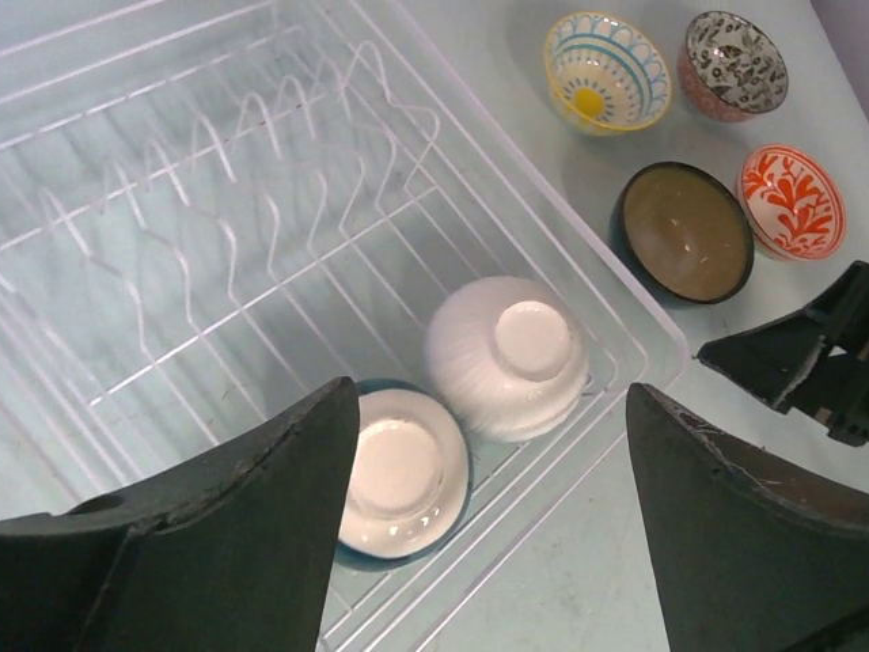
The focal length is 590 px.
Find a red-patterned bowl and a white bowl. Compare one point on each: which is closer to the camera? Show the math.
Red-patterned bowl: pixel (785, 189), depth ≈ 56.3 cm
White bowl: pixel (505, 338), depth ≈ 35.8 cm
Compare the depths: 35.8 < 56.3
Answer: white bowl
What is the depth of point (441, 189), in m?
0.478
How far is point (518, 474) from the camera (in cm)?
42.6
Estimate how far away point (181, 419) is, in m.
0.369
